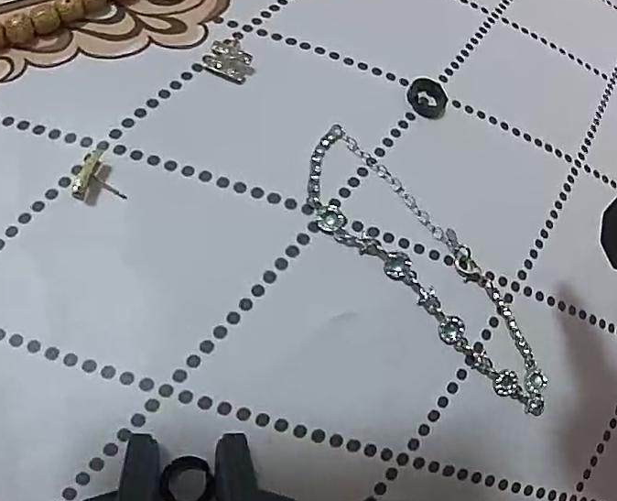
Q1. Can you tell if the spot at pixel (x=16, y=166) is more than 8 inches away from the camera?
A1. no

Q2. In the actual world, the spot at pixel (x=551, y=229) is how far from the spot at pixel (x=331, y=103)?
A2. approximately 3.2 inches

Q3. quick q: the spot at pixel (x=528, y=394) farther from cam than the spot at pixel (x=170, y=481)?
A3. yes

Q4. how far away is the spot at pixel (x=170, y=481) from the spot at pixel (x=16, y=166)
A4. approximately 3.6 inches

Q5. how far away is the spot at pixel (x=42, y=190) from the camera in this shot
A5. approximately 5.3 inches

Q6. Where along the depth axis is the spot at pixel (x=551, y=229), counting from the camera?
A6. approximately 6.9 inches

